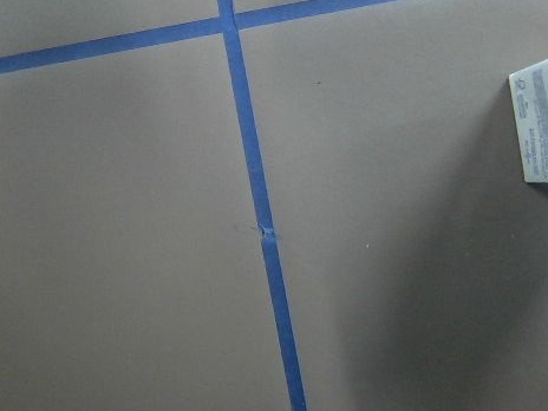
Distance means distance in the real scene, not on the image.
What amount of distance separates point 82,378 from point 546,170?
318 mm

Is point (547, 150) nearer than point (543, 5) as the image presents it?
Yes

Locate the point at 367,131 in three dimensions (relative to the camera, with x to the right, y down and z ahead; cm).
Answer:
(6.0, -4.7, 35.7)

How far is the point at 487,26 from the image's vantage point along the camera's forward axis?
0.360 meters

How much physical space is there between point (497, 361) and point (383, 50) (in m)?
0.217

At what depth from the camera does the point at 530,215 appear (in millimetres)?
369

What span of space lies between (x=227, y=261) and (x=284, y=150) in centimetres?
8.0

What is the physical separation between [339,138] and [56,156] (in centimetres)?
18.1

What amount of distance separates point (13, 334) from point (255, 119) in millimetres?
209

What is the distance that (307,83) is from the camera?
0.352 metres

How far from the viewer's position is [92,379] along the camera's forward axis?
0.349 meters

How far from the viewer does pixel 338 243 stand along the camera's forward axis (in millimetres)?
359

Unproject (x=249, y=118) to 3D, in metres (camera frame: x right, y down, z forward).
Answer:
(-0.016, -0.055, 0.351)

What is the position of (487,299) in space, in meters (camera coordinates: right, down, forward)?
(0.139, 0.062, 0.369)

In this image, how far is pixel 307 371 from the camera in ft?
1.185

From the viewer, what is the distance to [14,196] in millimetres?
339

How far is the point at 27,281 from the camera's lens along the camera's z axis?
342mm

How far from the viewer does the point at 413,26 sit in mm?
356

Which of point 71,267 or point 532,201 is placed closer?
point 71,267

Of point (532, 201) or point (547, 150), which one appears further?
point (532, 201)

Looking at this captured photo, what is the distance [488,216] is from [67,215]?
0.272m
